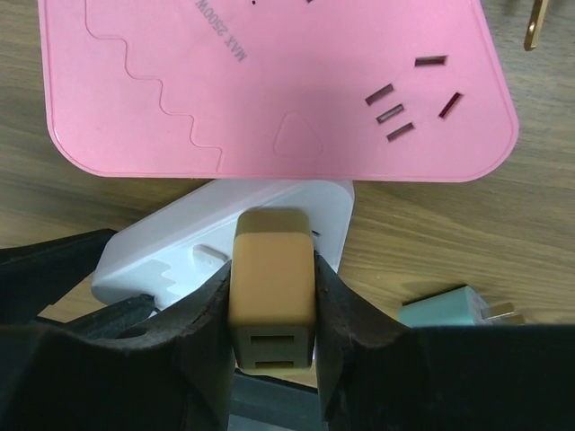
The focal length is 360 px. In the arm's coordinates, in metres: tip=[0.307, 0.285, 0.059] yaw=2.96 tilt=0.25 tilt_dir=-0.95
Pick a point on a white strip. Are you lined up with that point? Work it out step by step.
White strip: pixel (181, 247)
Where the gripper would land: (276, 263)
Gap right in the image: about -0.040 m
Gap up in the image: about 0.007 m
Image right, in the arm's axes = (cos(yaw), sin(yaw)) = (cos(2.96), sin(2.96)) = (-0.984, 0.181)
Image up, in the arm's axes = (-sin(yaw), cos(yaw)) = (-0.181, -0.984)
Move = gap right * image right + gap up * image up = -0.040 * (-0.984, 0.181) + 0.007 * (-0.181, -0.984) = (0.038, -0.014) m
Goal = tip + move = (0.307, 0.285) + (0.038, -0.014) = (0.345, 0.271) m
Length of the move = sqrt(0.038^2 + (-0.014)^2) = 0.040 m
Lined up (within 0.02 m)? 0.040 >= 0.02, so no
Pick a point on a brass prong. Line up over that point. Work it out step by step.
Brass prong: pixel (536, 21)
Where the gripper would land: (276, 263)
Gap right in the image: about 0.074 m
Gap up in the image: about 0.088 m
Image right, in the arm's axes = (cos(yaw), sin(yaw)) = (cos(2.96), sin(2.96)) = (-0.984, 0.181)
Image up, in the arm's axes = (-sin(yaw), cos(yaw)) = (-0.181, -0.984)
Move = gap right * image right + gap up * image up = 0.074 * (-0.984, 0.181) + 0.088 * (-0.181, -0.984) = (-0.089, -0.073) m
Goal = tip + move = (0.307, 0.285) + (-0.089, -0.073) = (0.218, 0.212) m
Length of the move = sqrt((-0.089)^2 + (-0.073)^2) = 0.115 m
Lined up already (within 0.02 m)? 0.115 >= 0.02, so no
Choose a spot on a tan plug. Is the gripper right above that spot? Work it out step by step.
Tan plug: pixel (271, 279)
Where the gripper would land: (276, 263)
Gap right in the image: about 0.006 m
Gap up in the image: about 0.025 m (as if seen from straight overhead; perspective puts the point's pixel below the landing spot)
Image right, in the arm's axes = (cos(yaw), sin(yaw)) = (cos(2.96), sin(2.96)) = (-0.984, 0.181)
Image up, in the arm's axes = (-sin(yaw), cos(yaw)) = (-0.181, -0.984)
Move = gap right * image right + gap up * image up = 0.006 * (-0.984, 0.181) + 0.025 * (-0.181, -0.984) = (-0.010, -0.024) m
Goal = tip + move = (0.307, 0.285) + (-0.010, -0.024) = (0.297, 0.261) m
Length of the move = sqrt((-0.010)^2 + (-0.024)^2) = 0.026 m
Lined up (within 0.02 m)? 0.026 >= 0.02, so no
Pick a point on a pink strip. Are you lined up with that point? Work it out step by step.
Pink strip: pixel (270, 81)
Where the gripper would land: (276, 263)
Gap right in the image: about 0.003 m
Gap up in the image: about 0.080 m
Image right, in the arm's axes = (cos(yaw), sin(yaw)) = (cos(2.96), sin(2.96)) = (-0.984, 0.181)
Image up, in the arm's axes = (-sin(yaw), cos(yaw)) = (-0.181, -0.984)
Move = gap right * image right + gap up * image up = 0.003 * (-0.984, 0.181) + 0.080 * (-0.181, -0.984) = (-0.017, -0.078) m
Goal = tip + move = (0.307, 0.285) + (-0.017, -0.078) = (0.290, 0.207) m
Length of the move = sqrt((-0.017)^2 + (-0.078)^2) = 0.080 m
Lined up (within 0.02 m)? 0.080 >= 0.02, so no
